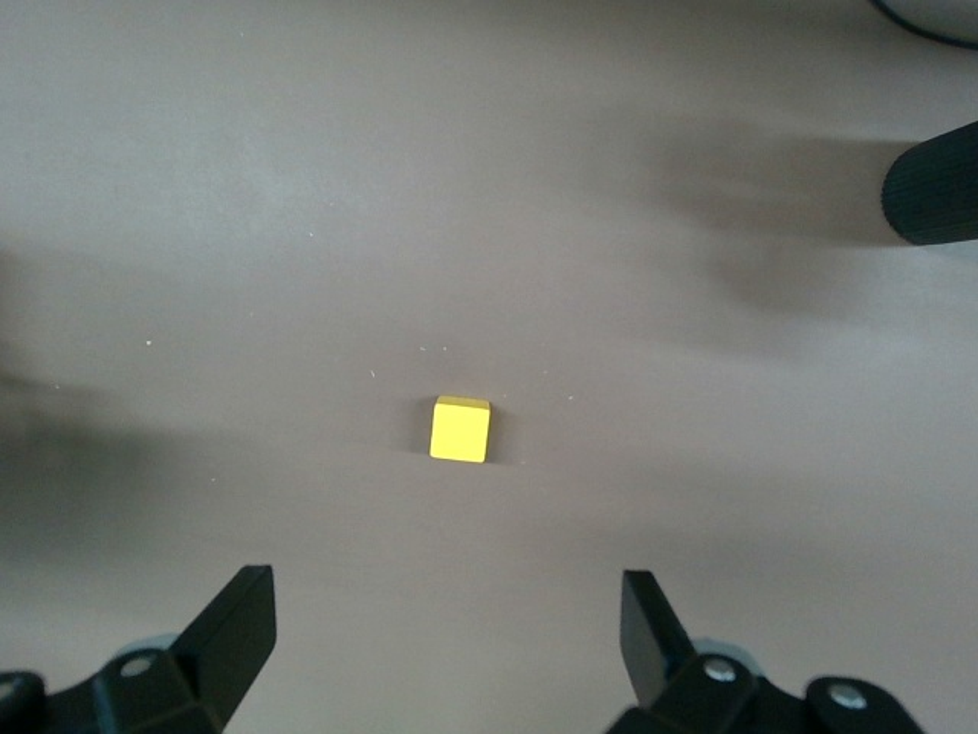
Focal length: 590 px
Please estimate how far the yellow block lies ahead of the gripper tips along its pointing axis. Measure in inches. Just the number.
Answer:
13.7
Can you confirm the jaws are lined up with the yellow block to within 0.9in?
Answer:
no
